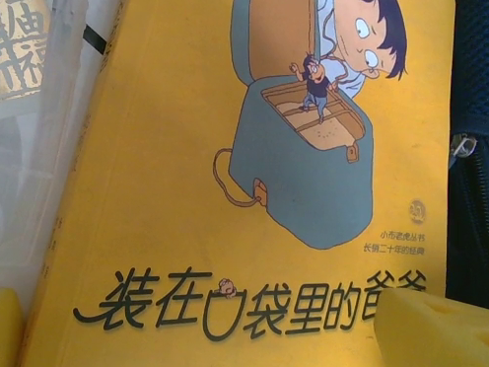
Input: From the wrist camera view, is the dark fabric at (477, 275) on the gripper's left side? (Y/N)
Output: N.
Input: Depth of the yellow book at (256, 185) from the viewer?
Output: Approximately 0.113m.
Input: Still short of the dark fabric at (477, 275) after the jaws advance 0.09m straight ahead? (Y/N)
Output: N.
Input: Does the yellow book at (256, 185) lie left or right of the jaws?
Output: Right.
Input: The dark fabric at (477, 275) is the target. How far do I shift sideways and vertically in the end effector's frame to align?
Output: 0.123m right and 0.046m down.
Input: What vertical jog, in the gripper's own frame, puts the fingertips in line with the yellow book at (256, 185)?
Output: 0.016m up.
